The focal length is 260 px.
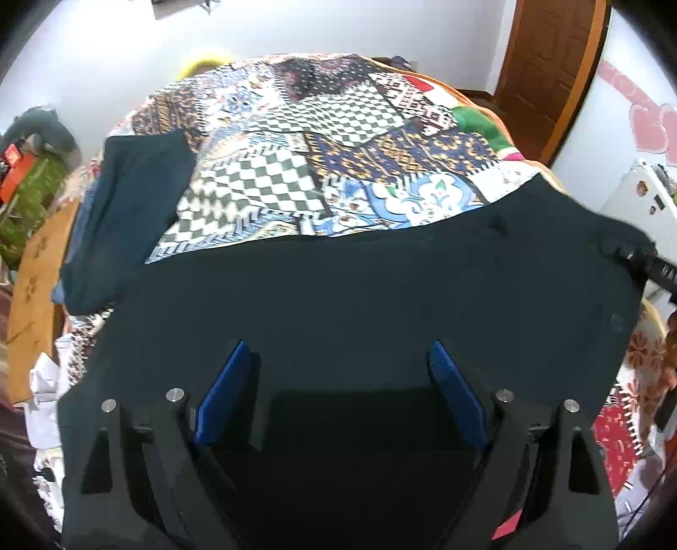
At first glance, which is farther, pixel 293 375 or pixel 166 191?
pixel 166 191

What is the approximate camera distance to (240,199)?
0.734 feet

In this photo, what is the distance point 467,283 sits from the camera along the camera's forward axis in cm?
15.3

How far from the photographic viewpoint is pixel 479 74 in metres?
1.438

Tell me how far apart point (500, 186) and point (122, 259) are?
48.9 centimetres

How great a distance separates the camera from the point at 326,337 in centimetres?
13.3

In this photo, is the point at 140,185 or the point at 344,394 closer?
the point at 344,394

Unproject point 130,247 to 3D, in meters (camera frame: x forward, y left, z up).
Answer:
(0.260, 0.277, 0.033)

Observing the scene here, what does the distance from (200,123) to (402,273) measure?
54.6cm

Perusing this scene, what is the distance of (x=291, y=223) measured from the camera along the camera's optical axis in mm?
218

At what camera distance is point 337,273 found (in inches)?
6.23

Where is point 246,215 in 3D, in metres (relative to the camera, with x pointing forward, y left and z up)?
(0.215, 0.081, 0.050)

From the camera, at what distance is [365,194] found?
0.855 feet

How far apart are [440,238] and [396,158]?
0.670 feet

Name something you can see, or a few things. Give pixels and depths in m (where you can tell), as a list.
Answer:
- patchwork bedspread (296, 139): 0.301 m
- wooden door (546, 63)
- white fridge (639, 199)

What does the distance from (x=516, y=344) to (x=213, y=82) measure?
757mm

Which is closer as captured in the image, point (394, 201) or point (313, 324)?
point (313, 324)

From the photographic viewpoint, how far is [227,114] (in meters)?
0.452
